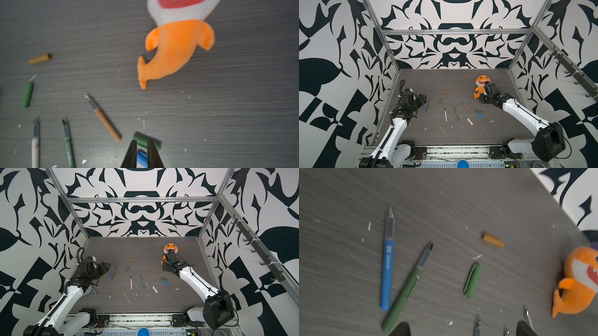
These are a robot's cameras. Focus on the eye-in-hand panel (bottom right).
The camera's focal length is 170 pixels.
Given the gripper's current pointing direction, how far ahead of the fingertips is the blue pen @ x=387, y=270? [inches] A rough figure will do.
4 in
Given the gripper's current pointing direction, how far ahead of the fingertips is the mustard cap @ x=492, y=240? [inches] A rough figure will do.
9 in
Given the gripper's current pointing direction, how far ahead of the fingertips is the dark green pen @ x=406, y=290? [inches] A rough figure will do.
4 in
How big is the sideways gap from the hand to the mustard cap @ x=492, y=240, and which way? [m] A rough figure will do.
0.07 m right
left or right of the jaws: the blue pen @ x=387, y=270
left
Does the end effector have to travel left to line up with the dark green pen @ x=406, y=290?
yes
